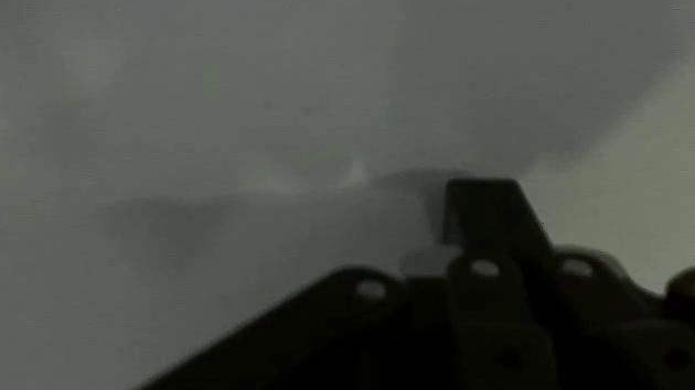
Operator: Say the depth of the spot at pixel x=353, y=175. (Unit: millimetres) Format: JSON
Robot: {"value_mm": 180}
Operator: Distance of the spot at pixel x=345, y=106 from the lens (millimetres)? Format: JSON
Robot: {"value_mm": 180}
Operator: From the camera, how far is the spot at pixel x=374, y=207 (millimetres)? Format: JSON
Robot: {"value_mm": 180}
